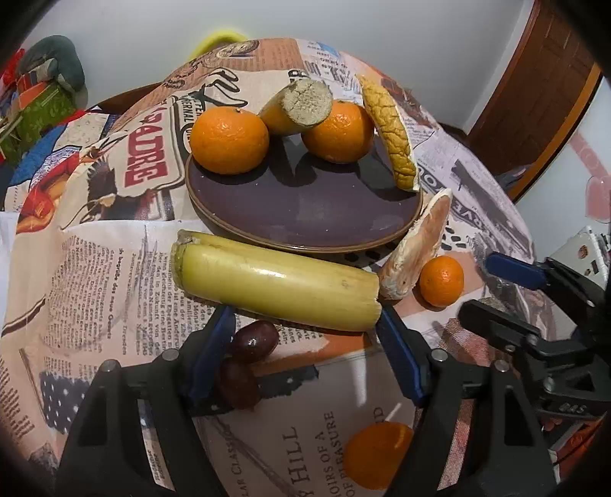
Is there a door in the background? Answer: Yes, there is a brown door at the upper right.
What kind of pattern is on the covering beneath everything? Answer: A newspaper-style print
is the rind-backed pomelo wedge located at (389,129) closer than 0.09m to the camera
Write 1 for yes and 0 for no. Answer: 0
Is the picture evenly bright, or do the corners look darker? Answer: The corners look darker
